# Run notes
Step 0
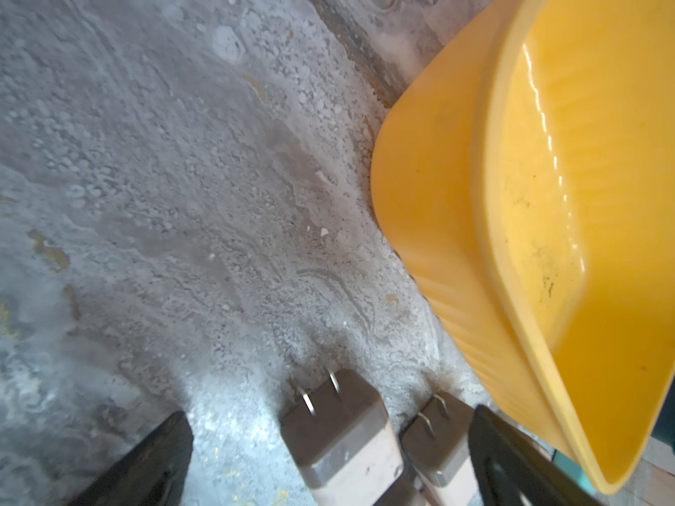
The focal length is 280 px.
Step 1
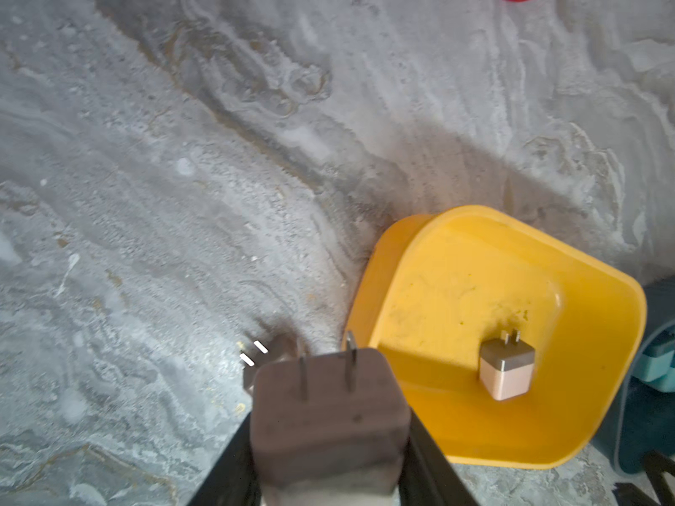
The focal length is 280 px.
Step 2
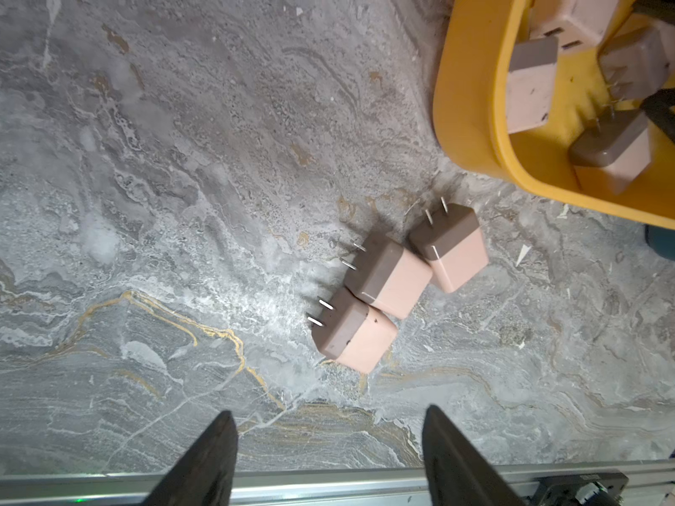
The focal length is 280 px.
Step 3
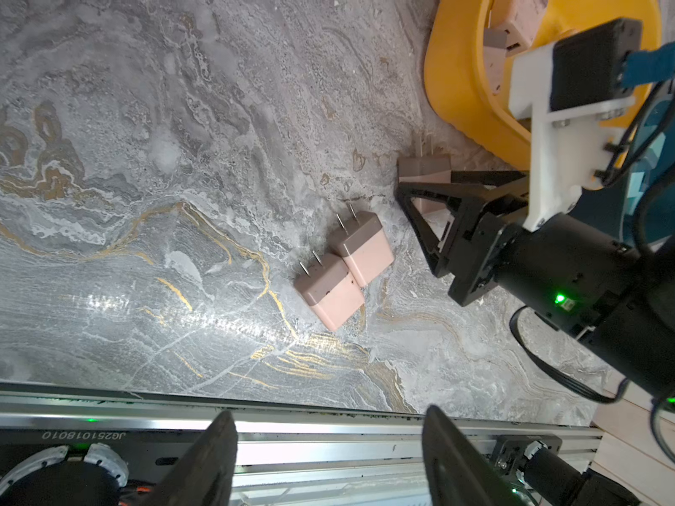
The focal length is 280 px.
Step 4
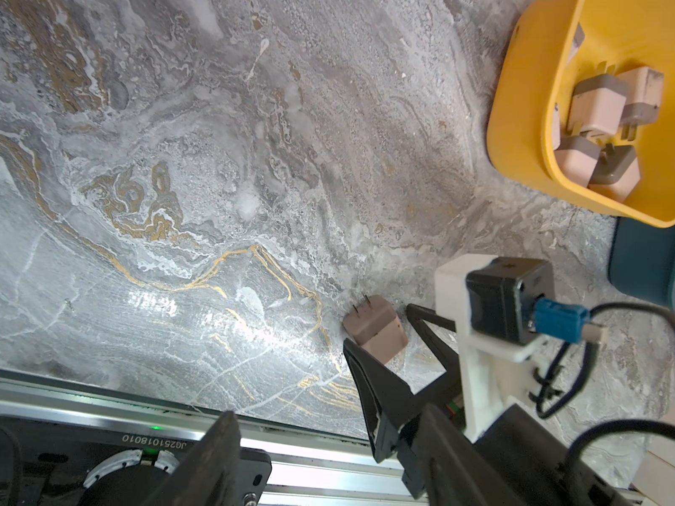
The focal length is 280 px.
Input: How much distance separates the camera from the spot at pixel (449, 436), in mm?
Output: Looks like 78 mm.
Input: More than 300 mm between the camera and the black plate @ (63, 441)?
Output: no
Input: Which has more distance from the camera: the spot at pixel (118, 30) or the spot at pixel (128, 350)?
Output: The spot at pixel (128, 350) is more distant.
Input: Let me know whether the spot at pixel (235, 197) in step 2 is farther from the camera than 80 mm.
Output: yes
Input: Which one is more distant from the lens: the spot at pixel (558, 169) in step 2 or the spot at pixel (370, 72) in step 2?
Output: The spot at pixel (558, 169) in step 2 is farther.
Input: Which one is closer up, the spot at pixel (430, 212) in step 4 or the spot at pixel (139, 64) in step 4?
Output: The spot at pixel (139, 64) in step 4 sits closer.
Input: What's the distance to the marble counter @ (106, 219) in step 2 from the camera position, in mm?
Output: Around 145 mm.
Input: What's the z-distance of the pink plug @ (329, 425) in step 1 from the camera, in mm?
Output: Its depth is about 65 mm.
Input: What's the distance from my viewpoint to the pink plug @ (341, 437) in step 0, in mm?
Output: Roughly 105 mm from the viewpoint.
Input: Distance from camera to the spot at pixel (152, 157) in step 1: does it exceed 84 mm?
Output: yes
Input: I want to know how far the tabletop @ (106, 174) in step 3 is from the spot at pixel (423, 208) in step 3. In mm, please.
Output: About 223 mm.
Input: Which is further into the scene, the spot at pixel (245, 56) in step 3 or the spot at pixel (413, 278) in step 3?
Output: The spot at pixel (413, 278) in step 3 is the more distant one.
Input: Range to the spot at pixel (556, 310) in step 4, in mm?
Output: Approximately 134 mm.
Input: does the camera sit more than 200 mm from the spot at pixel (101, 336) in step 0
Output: no
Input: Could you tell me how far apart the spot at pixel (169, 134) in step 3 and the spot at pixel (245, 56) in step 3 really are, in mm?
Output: 67 mm
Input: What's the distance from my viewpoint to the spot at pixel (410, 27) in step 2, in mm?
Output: Its depth is about 168 mm.
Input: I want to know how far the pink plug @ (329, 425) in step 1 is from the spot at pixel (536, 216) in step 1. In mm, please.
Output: 285 mm or so.
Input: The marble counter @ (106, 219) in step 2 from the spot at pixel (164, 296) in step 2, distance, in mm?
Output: It comes to 48 mm.
